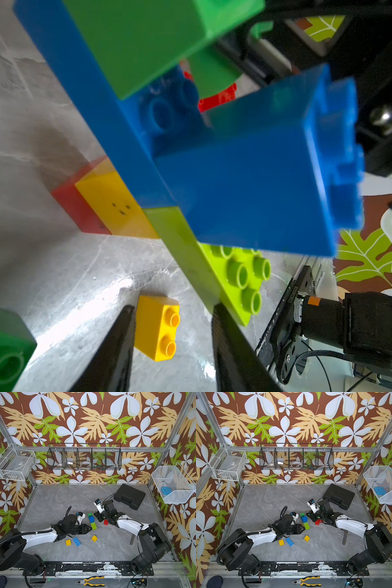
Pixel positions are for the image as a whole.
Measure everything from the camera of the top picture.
Looking down from my wrist, is the lime brick at (238, 274) off to my left? Return a boolean. false
Which ways, and how much each, should the gripper shift so its fingertips land on the loose yellow brick at (158, 326), in millimeters? Reply in plain English. 10 millimeters to the left, 52 millimeters down and 31 millimeters forward to get there.
vertical offset of the lime brick at (238, 274) from the tool axis in the end effector's frame, in millimeters? Reply in plain English. 24 millimeters up relative to the gripper axis.
